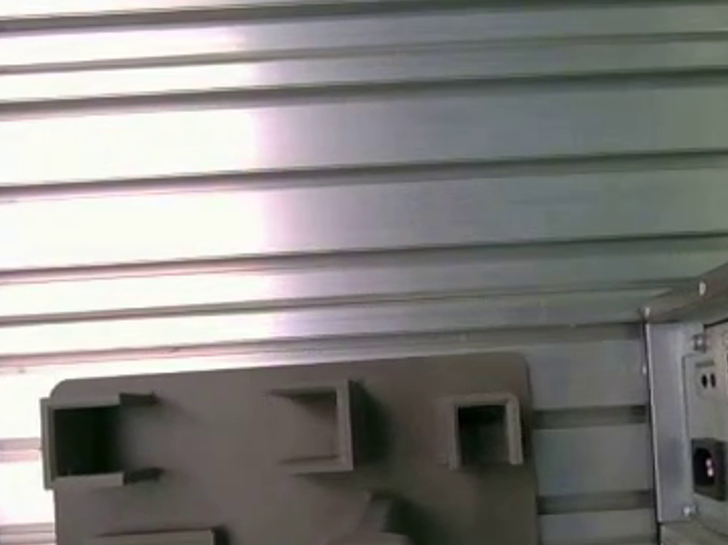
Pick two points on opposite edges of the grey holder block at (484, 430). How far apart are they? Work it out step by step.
Physical span: about 3.3 cm
Opposite edges: (441, 434), (521, 428)
Apparent span = sqrt((521 - 441)^2 + (434 - 428)^2) = 80 px
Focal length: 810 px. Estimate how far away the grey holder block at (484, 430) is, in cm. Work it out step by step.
Depth = focal length * physical span / apparent span = 810 * 3.3 / 80 = 33.4 cm
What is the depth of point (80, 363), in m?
0.372
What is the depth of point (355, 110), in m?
0.377
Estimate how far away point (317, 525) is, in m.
0.363
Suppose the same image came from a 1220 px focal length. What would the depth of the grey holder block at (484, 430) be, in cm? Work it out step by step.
Depth = focal length * physical span / apparent span = 1220 * 3.3 / 80 = 50.3 cm
